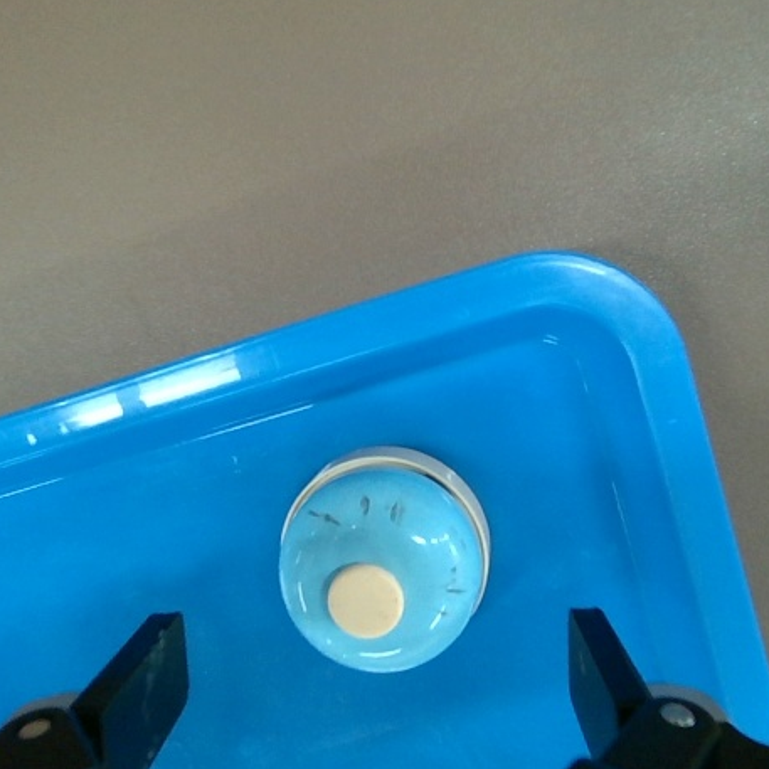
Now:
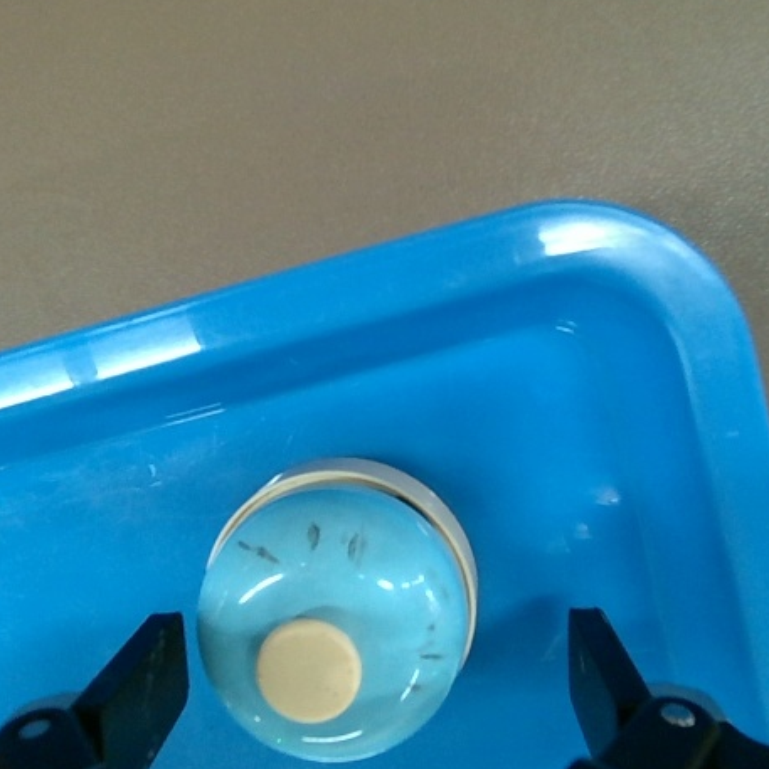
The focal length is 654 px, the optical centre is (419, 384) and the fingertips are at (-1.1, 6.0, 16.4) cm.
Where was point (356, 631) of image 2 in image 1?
[399, 572]
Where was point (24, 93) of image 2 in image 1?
[125, 171]
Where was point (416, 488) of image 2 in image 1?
[440, 468]
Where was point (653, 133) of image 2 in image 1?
[616, 185]
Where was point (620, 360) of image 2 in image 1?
[592, 367]
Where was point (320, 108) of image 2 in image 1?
[355, 174]
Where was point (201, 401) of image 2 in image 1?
[270, 407]
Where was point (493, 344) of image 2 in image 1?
[495, 355]
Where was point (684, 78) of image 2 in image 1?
[639, 141]
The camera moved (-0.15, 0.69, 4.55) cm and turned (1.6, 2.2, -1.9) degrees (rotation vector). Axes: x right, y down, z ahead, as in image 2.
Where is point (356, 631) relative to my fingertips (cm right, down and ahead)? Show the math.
In image 1: (399, 572)
Lens distortion: small
Without the rotation = (399, 572) rotated by (-1.6, -2.2, 1.9) degrees = (367, 591)
Parallax in y = 591 - 631 = -40 px
Pixels from centre = 591 - 384 = 207 px
Depth = (focal length * move down - pixels from centre * move ahead) / parallax = (654 * 0.69 - 207 * 4.55) / (-40) = (451.26 - 941.85) / (-40) = -490.59 / (-40) = 12.3 cm
Right of the camera = (x - centre x) * depth / focal length = (356 - 419) * 12.3 / 654 = -1.2 cm
Down from the camera = (y - centre y) * depth / focal length = (631 - 384) * 12.3 / 654 = 4.6 cm
Offset = (right, down, depth) - fingertips = (-1.2, 4.6, 12.3) - (-1.1, 6.0, 16.4) = (-0.1, -1.4, -4.1) cm
Is that point where the fingertips would close? maybe
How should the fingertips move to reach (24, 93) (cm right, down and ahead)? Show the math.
In image 1: (125, 171)
Lens distortion: small
Without the rotation = (125, 171) rotated by (-1.6, -2.2, 1.9) degrees = (104, 177)
Parallax in y = 177 - 93 = 84 px
Pixels from centre = 177 - 384 = -207 px
Depth = (focal length * move down - pixels from centre * move ahead) / parallax = (654 * 0.69 - (-207) * 4.55) / 84 = (451.26 - (-941.85)) / 84 = 1393.11 / 84 = 16.6 cm
Right of the camera ~ -10.2 cm
Down from the camera ~ -7.5 cm
Offset = (right, down, depth) - fingertips = (-10.2, -7.5, 16.6) - (-1.1, 6.0, 16.4) = (-9.1, -13.5, 0.2) cm
Is that point where the fingertips would close? no
